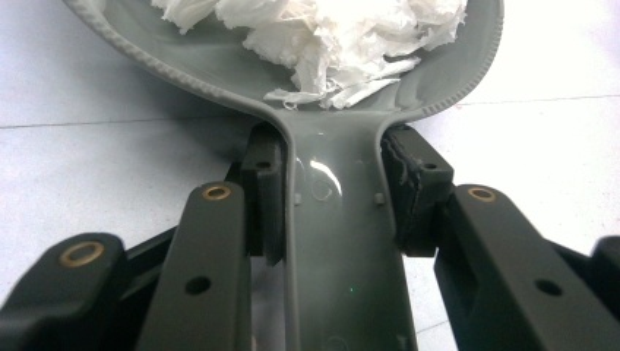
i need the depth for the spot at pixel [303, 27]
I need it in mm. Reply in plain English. The depth of the spot at pixel [303, 27] is 112 millimeters.
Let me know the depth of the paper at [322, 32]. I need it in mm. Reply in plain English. The depth at the paper at [322, 32] is 110 millimeters.
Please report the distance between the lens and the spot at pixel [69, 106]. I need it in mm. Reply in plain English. The distance between the lens and the spot at pixel [69, 106] is 99 millimeters.
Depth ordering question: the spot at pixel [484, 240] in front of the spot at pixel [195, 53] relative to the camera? yep
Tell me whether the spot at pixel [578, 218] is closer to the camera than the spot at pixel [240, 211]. nope
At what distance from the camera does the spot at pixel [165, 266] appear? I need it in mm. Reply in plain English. The depth at the spot at pixel [165, 266] is 56 millimeters.
